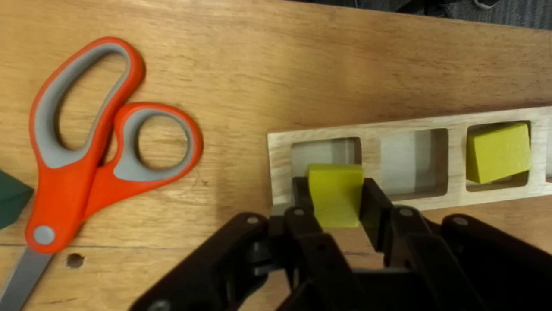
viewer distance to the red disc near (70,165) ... red disc not visible
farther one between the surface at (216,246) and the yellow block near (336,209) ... the yellow block near (336,209)
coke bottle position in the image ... not in the image
